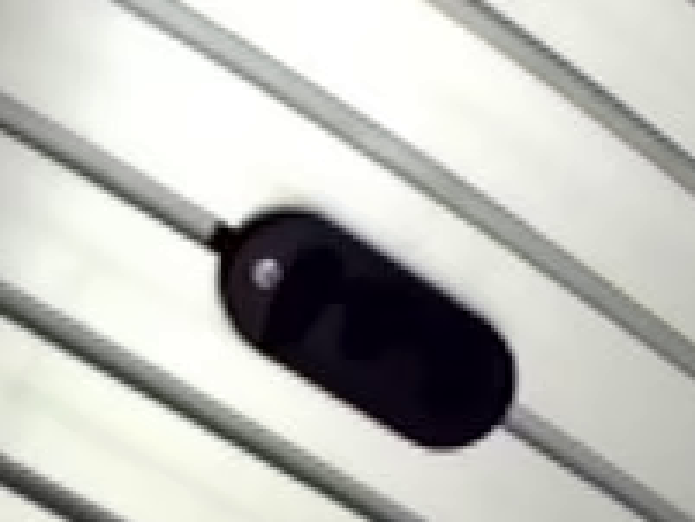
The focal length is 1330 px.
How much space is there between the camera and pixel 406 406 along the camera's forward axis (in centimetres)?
39.3

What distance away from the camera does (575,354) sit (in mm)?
433

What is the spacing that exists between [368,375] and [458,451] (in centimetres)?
6.4

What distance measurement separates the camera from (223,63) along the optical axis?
39.1cm

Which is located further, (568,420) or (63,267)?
(568,420)

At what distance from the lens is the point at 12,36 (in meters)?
0.37

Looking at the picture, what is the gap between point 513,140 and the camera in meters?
0.41

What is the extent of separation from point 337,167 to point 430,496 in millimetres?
115

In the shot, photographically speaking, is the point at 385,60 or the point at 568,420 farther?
the point at 568,420

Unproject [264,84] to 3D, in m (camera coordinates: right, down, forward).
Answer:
(-0.024, -0.053, 0.396)

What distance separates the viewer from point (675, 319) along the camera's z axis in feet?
1.44

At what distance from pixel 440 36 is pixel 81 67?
10.8 cm

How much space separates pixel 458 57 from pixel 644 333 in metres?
0.12

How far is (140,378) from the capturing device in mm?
413

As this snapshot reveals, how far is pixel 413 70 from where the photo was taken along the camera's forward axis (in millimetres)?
398

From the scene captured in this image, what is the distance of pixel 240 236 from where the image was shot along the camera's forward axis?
15.62 inches

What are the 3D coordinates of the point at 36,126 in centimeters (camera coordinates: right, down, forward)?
(-9.2, -4.1, 38.9)

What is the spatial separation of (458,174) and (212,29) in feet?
0.28

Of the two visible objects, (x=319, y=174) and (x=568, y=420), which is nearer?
(x=319, y=174)

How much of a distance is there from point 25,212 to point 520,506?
19.2 centimetres

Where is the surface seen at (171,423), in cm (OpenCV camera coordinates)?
(-5.5, 5.1, 41.2)
